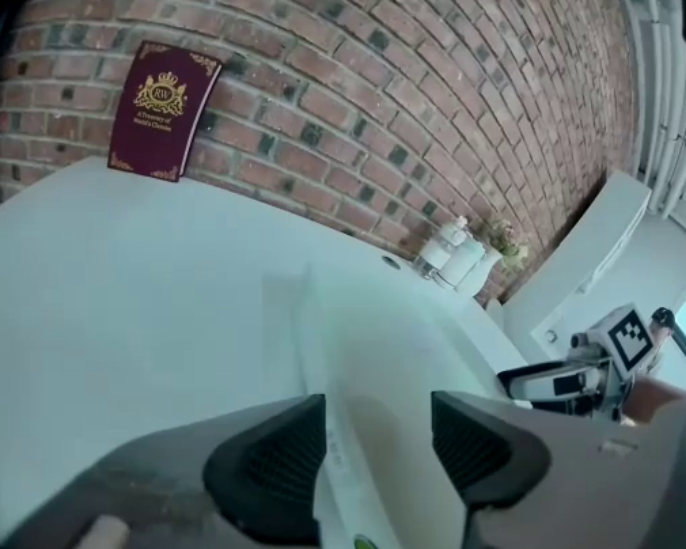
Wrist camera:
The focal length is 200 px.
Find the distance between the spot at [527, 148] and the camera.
45.5 cm

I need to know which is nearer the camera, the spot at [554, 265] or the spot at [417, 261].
the spot at [417, 261]

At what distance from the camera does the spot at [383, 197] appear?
49.2 cm

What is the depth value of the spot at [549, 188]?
57.9 cm

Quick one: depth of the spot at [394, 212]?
52.7 cm

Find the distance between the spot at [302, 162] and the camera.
39.8 cm

